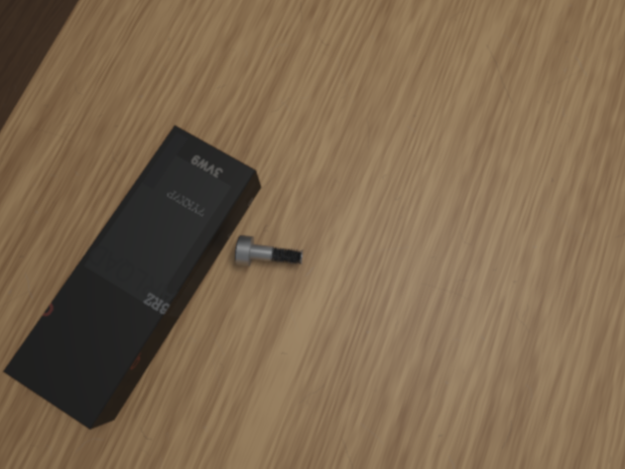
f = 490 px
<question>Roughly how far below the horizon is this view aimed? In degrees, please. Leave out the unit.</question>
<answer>77</answer>
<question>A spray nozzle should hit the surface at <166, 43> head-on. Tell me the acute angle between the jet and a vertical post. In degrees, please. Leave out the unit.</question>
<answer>0</answer>
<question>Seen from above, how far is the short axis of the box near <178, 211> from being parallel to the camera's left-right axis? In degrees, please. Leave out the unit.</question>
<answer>29</answer>
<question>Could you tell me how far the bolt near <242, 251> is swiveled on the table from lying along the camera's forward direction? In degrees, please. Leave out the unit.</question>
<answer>84</answer>
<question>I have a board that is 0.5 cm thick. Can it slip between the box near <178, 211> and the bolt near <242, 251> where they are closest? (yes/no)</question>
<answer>yes</answer>
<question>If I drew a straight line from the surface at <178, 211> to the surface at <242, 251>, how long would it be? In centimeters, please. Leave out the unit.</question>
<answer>5.2</answer>
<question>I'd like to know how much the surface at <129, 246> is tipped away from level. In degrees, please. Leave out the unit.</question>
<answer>0</answer>
